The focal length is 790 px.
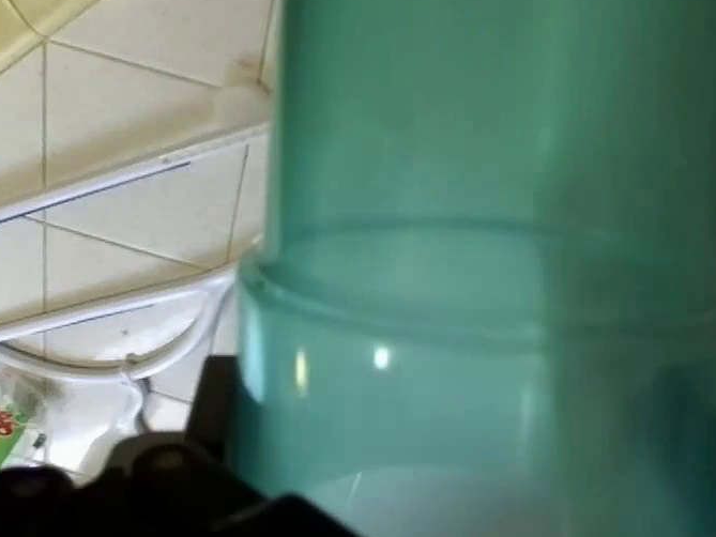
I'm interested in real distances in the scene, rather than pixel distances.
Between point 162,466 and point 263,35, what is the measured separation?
290mm

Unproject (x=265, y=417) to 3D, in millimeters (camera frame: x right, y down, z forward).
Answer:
(-17, 27, 139)

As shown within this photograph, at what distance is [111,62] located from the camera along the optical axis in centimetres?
38.2

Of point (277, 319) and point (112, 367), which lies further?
point (112, 367)

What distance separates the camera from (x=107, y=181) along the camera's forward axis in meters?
0.417

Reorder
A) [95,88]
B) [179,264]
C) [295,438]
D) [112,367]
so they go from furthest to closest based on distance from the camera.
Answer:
[112,367], [179,264], [95,88], [295,438]

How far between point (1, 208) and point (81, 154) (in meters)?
0.067

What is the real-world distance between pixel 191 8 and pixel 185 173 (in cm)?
8.6

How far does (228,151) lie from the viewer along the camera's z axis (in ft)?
1.300

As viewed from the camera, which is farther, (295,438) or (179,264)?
(179,264)

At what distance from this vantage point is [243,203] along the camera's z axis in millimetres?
416

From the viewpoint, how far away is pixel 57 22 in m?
0.373

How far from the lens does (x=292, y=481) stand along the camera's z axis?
0.450 ft

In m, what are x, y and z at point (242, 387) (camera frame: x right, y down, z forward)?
(-0.022, 0.022, 0.144)

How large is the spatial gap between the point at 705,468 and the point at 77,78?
0.346 metres

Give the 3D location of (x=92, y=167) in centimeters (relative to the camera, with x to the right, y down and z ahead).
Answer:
(-14.3, -5.4, 41.6)

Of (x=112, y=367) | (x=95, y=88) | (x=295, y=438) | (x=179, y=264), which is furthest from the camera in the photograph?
(x=112, y=367)

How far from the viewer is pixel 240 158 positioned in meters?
0.401

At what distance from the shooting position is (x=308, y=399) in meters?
0.136

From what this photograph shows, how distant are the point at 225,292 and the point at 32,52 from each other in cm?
15.9

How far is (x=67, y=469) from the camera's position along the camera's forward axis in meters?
0.561

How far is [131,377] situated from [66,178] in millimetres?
138
